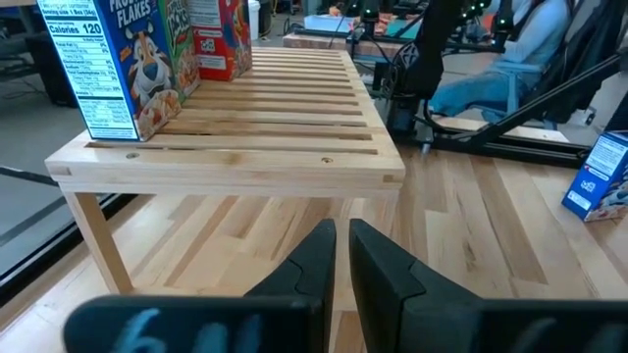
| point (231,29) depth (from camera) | 34.9 cm |
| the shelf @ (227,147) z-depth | 24.4 cm |
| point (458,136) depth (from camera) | 62.7 cm |
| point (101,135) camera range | 23.2 cm |
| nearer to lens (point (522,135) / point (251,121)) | Point (251,121) |
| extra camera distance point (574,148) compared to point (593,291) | 26.1 cm |
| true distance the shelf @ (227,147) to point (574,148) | 68.2 cm |
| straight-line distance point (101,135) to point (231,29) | 18.8 cm |
